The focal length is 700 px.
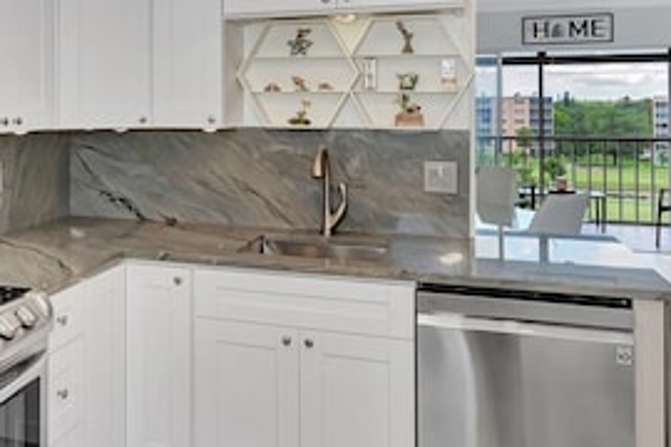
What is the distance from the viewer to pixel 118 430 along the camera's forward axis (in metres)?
2.64

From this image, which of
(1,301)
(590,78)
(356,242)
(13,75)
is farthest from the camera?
(590,78)

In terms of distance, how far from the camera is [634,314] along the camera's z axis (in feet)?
7.57

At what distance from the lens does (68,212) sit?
323 centimetres

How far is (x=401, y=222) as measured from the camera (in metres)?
3.04

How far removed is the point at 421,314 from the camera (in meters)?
2.41

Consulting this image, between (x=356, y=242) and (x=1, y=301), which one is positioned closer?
(x=1, y=301)

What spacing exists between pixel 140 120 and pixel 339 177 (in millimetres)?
882

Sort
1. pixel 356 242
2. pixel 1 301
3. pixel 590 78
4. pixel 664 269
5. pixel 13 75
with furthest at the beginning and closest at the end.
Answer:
pixel 590 78
pixel 664 269
pixel 356 242
pixel 13 75
pixel 1 301

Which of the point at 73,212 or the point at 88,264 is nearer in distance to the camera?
the point at 88,264

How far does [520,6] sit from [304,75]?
5572 millimetres

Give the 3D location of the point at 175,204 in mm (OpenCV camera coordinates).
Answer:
(-742, -87, 3187)

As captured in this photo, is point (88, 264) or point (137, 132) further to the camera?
point (137, 132)

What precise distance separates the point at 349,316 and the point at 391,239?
0.58m

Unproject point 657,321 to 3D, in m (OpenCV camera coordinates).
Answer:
(0.91, 0.26, 2.31)

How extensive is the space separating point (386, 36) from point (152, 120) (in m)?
1.05

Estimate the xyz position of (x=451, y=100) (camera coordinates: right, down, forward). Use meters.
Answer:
(0.46, -0.51, 2.93)

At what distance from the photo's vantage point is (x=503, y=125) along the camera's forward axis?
8615mm

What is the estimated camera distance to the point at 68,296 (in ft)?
7.32

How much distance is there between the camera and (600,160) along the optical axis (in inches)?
339

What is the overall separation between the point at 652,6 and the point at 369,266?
6.55m

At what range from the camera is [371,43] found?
2.97m

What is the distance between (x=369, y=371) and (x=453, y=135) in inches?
41.2
